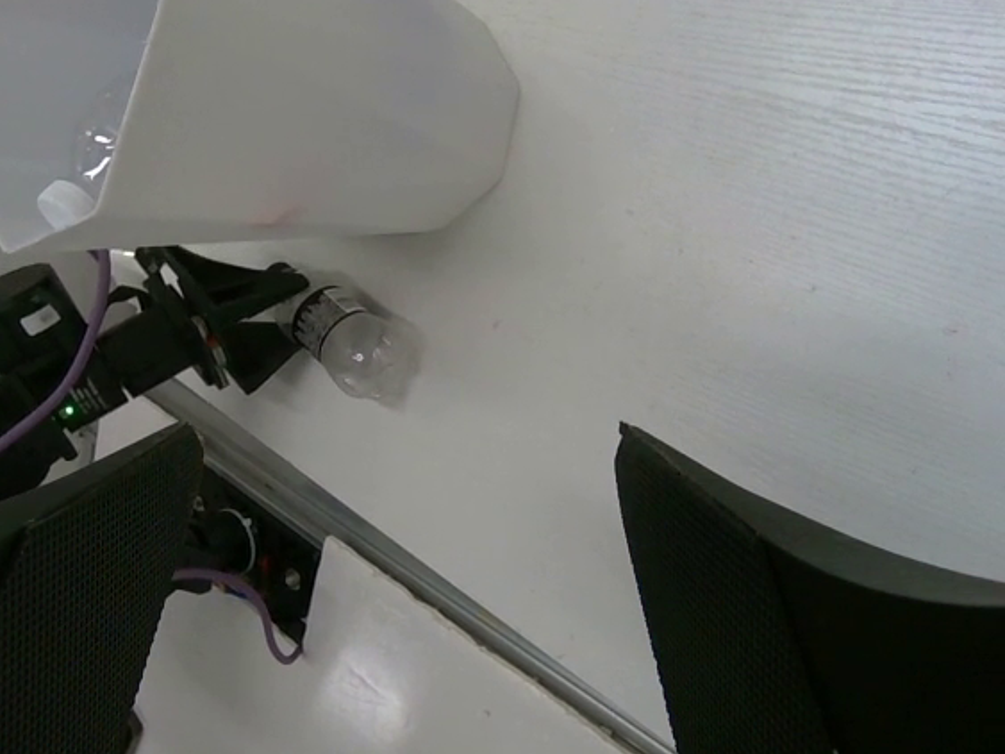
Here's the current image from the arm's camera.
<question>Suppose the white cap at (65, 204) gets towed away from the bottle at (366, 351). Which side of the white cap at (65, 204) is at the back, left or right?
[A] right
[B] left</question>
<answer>A</answer>
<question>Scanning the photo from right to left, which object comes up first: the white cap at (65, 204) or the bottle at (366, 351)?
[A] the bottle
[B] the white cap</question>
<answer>A</answer>
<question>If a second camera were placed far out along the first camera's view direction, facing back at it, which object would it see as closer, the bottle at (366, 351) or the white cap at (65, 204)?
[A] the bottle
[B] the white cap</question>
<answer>A</answer>
